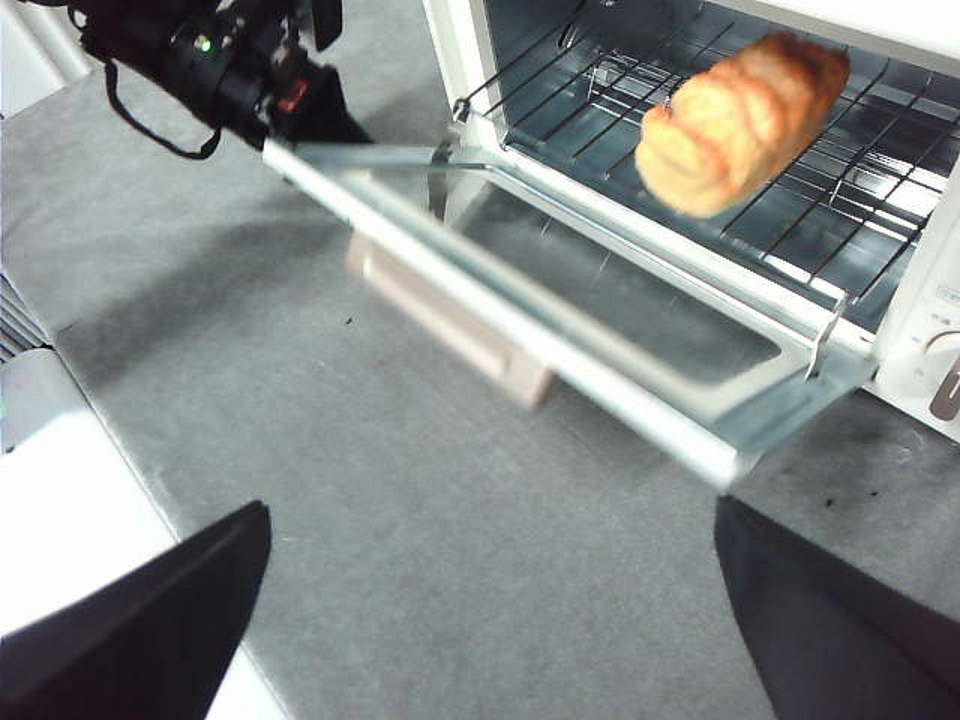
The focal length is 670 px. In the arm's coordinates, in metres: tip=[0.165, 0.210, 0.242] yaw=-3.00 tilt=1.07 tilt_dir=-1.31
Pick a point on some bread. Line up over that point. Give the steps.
Bread: at (744, 116)
Where the gripper would land: below the picture
Error right in the picture ~ 0.099 m
Error up in the picture ~ 0.224 m
Picture right, in the arm's axes = (cos(yaw), sin(yaw)) = (cos(-3.00), sin(-3.00)) = (-0.990, -0.141)
Picture up, in the arm's axes = (-sin(yaw), cos(yaw)) = (0.141, -0.990)
Move = error right * picture right + error up * picture up = 0.099 * (-0.990, -0.141) + 0.224 * (0.141, -0.990) = (-0.066, -0.236) m
New position = tip + move = (0.165, 0.210) + (-0.066, -0.236) = (0.099, -0.026) m
Length of the move = sqrt((-0.066)**2 + (-0.236)**2) = 0.245 m
Lined up already (within 0.02 m)? 0.245 >= 0.02, so no
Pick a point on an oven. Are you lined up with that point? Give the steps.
Oven: at (518, 233)
Where the gripper would land: below the picture
Error right in the picture ~ -0.025 m
Error up in the picture ~ 0.317 m
Picture right, in the arm's axes = (cos(yaw), sin(yaw)) = (cos(-3.00), sin(-3.00)) = (-0.990, -0.141)
Picture up, in the arm's axes = (-sin(yaw), cos(yaw)) = (0.141, -0.990)
Move = error right * picture right + error up * picture up = -0.025 * (-0.990, -0.141) + 0.317 * (0.141, -0.990) = (0.069, -0.310) m
New position = tip + move = (0.165, 0.210) + (0.069, -0.310) = (0.234, -0.100) m
Length of the move = sqrt(0.069**2 + (-0.310)**2) = 0.318 m
Lined up (within 0.02 m)? 0.318 >= 0.02, so no
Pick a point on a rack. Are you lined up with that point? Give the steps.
Rack: at (834, 225)
Where the gripper would land: below the picture
Error right in the picture ~ 0.171 m
Error up in the picture ~ 0.269 m
Picture right, in the arm's axes = (cos(yaw), sin(yaw)) = (cos(-3.00), sin(-3.00)) = (-0.990, -0.141)
Picture up, in the arm's axes = (-sin(yaw), cos(yaw)) = (0.141, -0.990)
Move = error right * picture right + error up * picture up = 0.171 * (-0.990, -0.141) + 0.269 * (0.141, -0.990) = (-0.131, -0.290) m
New position = tip + move = (0.165, 0.210) + (-0.131, -0.290) = (0.034, -0.080) m
Length of the move = sqrt((-0.131)**2 + (-0.290)**2) = 0.318 m
Lined up (within 0.02 m)? 0.318 >= 0.02, so no
